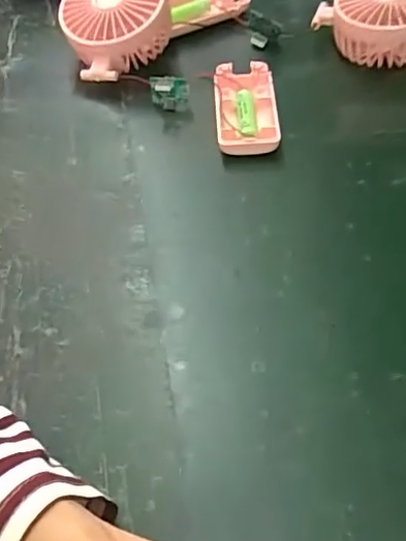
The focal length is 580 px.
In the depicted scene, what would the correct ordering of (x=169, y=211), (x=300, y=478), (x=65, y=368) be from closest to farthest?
1. (x=300, y=478)
2. (x=65, y=368)
3. (x=169, y=211)

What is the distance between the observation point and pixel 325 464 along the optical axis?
11.79 inches

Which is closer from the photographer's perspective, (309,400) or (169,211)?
(309,400)

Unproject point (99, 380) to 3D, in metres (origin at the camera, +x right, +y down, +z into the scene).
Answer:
(-0.061, 0.065, 0.337)

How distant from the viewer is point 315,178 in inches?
16.41

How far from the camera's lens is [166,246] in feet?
1.28

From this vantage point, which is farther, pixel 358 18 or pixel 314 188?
pixel 358 18

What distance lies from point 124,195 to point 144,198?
14 millimetres

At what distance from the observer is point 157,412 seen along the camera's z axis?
12.73 inches

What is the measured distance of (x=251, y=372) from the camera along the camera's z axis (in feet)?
1.09

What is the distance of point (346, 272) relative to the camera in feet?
1.22

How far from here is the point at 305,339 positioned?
346 millimetres

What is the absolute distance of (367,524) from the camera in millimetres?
280

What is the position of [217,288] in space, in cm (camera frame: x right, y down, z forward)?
(0.9, 1.2, 36.9)

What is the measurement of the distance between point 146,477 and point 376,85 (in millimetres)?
358

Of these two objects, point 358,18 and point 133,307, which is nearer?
point 133,307

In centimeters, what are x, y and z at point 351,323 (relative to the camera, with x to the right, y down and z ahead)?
(9.1, 3.3, 35.3)

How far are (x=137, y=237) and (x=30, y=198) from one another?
8.8 cm

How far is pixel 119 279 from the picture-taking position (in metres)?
0.38

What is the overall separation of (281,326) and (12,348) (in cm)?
16.3

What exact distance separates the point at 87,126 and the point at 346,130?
0.20 m

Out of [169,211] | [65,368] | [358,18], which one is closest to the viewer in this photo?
[65,368]

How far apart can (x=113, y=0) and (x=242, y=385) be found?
1.068ft
